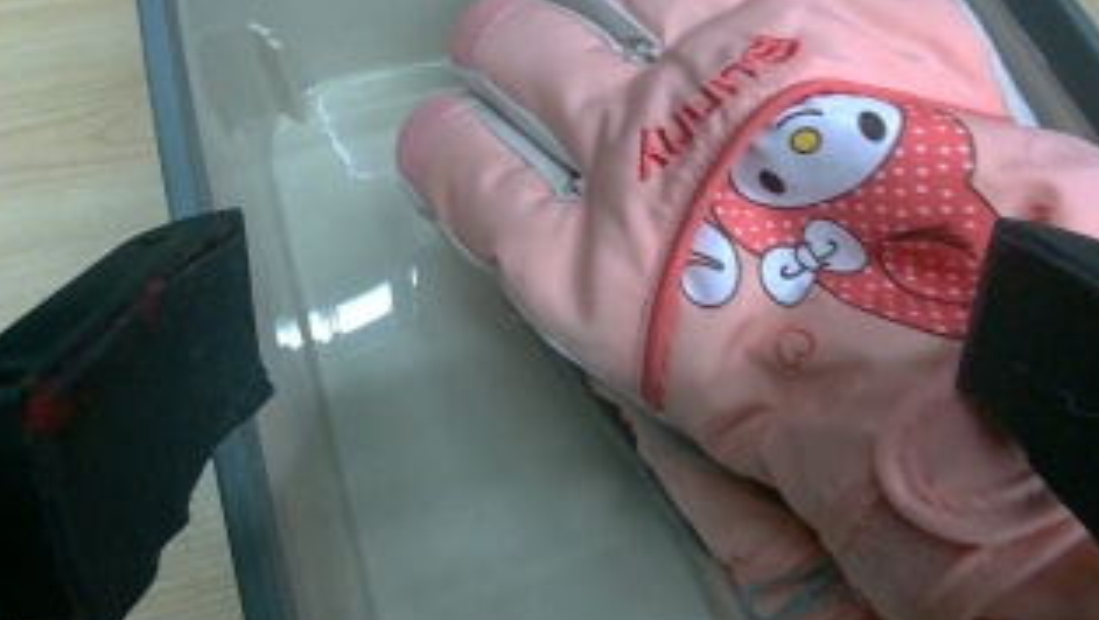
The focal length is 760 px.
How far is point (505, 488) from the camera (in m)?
0.19
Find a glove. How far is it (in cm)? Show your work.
Position in the image: (726, 159)
Edge pixels: (686, 436), (1042, 131)
Apparent size = √((1042 − 686)² + (436 − 131)²) = 469 px
Physical size ≈ 7.0 cm
Distance = focal length × physical size ÷ apparent size = 760 × 7.0 ÷ 469 = 11.3 cm
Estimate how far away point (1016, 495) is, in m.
0.09
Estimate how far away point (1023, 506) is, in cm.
8.5
